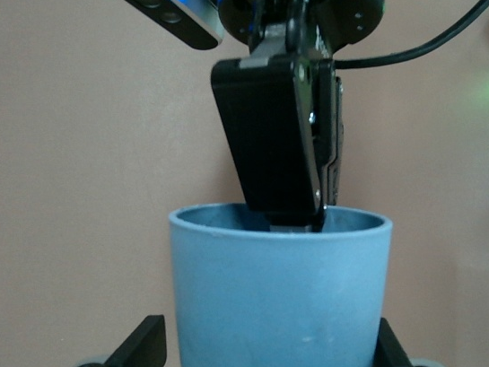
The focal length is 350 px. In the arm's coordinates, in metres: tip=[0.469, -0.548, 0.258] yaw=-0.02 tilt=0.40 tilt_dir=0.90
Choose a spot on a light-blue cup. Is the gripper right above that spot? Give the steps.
Light-blue cup: pixel (279, 310)
Spot straight below the gripper: (265, 338)
Gap right in the picture ≈ -0.007 m (as if seen from straight overhead; perspective puts the point's pixel right of the landing spot)
Gap up in the picture ≈ 0.016 m
Picture right, in the arm's axes = (cos(yaw), sin(yaw)) = (cos(-0.02), sin(-0.02)) = (1.000, -0.020)
Picture up, in the arm's axes = (-sin(yaw), cos(yaw)) = (0.020, 1.000)
Move = gap right * picture right + gap up * picture up = -0.007 * (1.000, -0.020) + 0.016 * (0.020, 1.000) = (-0.007, 0.016) m
Target = tip + move = (0.469, -0.548) + (-0.007, 0.016) = (0.462, -0.532) m
Length of the move = sqrt((-0.007)^2 + 0.016^2) = 0.017 m
Lined up (within 0.02 m)? 0.017 < 0.02, so yes
